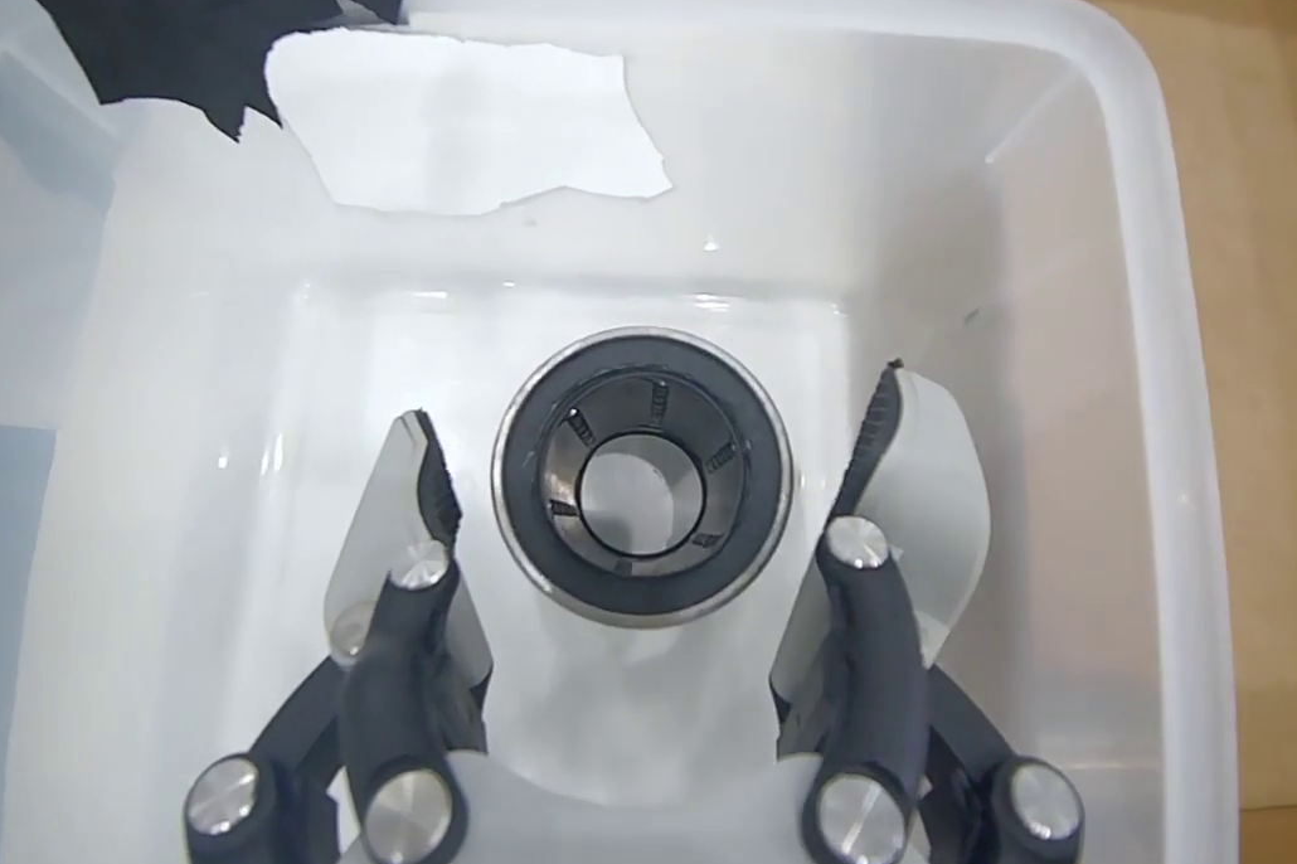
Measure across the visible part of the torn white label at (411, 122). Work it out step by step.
Physical span ≈ 7.1 cm
Opposite edges: (280, 112), (651, 141)
Span in pixels = √((651 - 280)² + (141 - 112)²) = 372 px
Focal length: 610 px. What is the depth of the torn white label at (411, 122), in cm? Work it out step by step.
Depth = focal length · physical span / span in pixels = 610 · 7.1 / 372 = 11.6 cm
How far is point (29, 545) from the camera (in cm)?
16.0
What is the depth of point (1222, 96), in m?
0.196
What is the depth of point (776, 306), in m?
0.181
